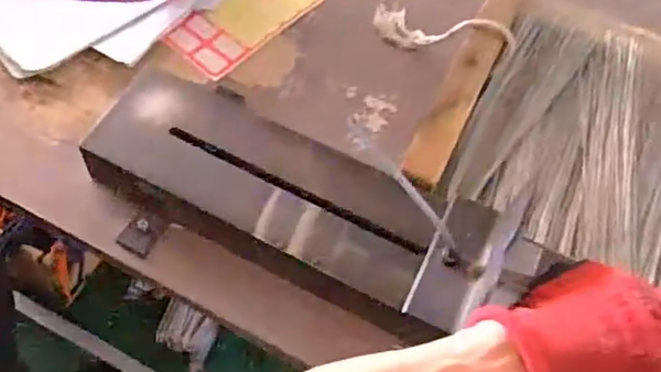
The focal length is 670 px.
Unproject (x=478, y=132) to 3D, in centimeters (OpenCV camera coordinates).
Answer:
(12.4, -4.6, 58.4)

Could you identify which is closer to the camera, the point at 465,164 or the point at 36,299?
the point at 36,299

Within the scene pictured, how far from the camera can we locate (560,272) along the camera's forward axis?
1.429 feet

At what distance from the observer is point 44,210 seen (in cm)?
52.2

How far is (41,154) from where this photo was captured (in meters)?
0.551

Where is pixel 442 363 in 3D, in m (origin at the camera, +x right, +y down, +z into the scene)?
(0.058, 0.094, 0.366)

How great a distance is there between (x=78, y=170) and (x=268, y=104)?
18.0cm

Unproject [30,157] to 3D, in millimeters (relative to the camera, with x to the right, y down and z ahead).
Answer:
(-256, -24, 547)

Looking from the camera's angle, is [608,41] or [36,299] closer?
[36,299]

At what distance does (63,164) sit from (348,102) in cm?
26.2

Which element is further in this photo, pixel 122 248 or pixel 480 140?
pixel 480 140

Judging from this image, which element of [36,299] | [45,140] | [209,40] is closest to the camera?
[36,299]

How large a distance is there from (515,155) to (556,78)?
3.57 inches

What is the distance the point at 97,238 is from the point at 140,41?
203 mm

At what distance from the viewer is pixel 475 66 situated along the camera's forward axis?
569 mm

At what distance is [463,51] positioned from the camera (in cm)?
57.8

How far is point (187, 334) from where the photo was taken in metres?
0.512

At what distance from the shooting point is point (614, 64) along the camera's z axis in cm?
63.3

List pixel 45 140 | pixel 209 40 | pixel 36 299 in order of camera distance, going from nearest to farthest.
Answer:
pixel 36 299
pixel 45 140
pixel 209 40

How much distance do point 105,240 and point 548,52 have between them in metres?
0.423

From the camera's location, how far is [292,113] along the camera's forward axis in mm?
614

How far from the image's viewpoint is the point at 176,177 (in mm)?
507

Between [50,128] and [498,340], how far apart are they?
406 mm
